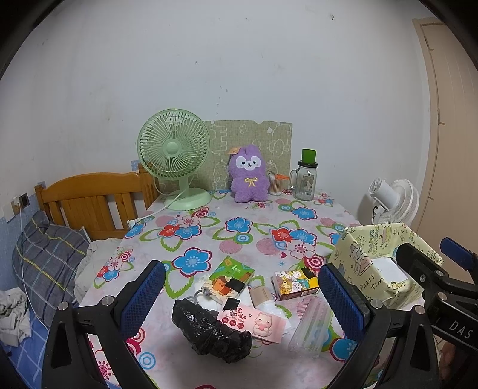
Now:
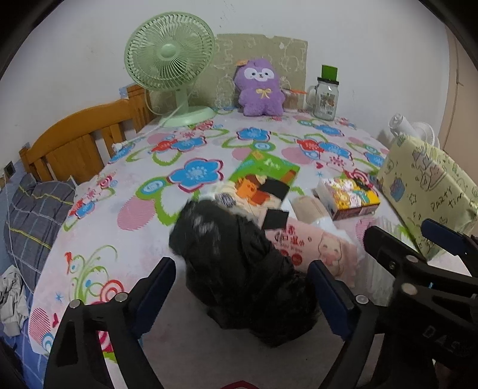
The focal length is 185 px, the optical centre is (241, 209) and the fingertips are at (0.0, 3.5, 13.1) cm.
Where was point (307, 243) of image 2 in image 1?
[248, 317]
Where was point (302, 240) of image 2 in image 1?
[245, 316]
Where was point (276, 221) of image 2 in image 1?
[231, 305]
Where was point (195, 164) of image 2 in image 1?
[192, 253]
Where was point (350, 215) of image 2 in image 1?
[293, 296]
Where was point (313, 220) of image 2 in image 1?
[260, 302]
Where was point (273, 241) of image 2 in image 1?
[228, 316]
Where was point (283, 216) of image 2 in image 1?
[236, 303]
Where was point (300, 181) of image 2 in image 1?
[263, 271]
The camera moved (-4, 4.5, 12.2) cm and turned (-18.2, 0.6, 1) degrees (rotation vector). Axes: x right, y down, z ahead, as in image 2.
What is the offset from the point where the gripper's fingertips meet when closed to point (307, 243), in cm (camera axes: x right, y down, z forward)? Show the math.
Match in image 1: (248, 317)
Lens distortion: large, but it has little effect on this depth
With the camera's turn undone = (248, 317) rotated by (18.2, -0.6, -1) degrees = (247, 248)
Disparity in x = 247 − 307 = -60 px
Pixels from centre = 247 − 241 = 6 px
Depth = (focal length × move right − pixels from centre × move ahead) ÷ disparity = (185 × (-4) − 6 × 12.2) ÷ (-60) = (-740 − 73.2) ÷ (-60) = -813.2 ÷ (-60) = 13.6 cm
Right of the camera ≈ 5.2 cm
Down from the camera ≈ 2.7 cm
From the fingertips = (right, down, depth) − fingertips = (5.2, 2.7, 13.6) − (0.0, 3.5, 13.1) = (5.2, -0.8, 0.5) cm
Between the fingers? no
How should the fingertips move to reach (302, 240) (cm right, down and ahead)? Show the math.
Match in image 1: (245, 316)
Lens distortion: large, but it has little effect on this depth
With the camera's turn undone = (245, 316) rotated by (18.2, -0.6, -1) degrees = (244, 248)
Disparity in x = 244 − 302 = -58 px
Pixels from centre = 244 − 241 = 3 px
Depth = (focal length × move right − pixels from centre × move ahead) ÷ disparity = (185 × (-4) − 3 × 12.2) ÷ (-58) = (-740 − 36.6) ÷ (-58) = -776.6 ÷ (-58) = 13.4 cm
Right of the camera ≈ 4.7 cm
Down from the camera ≈ 2.4 cm
From the fingertips = (right, down, depth) − fingertips = (4.7, 2.4, 13.4) − (0.0, 3.5, 13.1) = (4.7, -1.1, 0.3) cm
Between the fingers? maybe
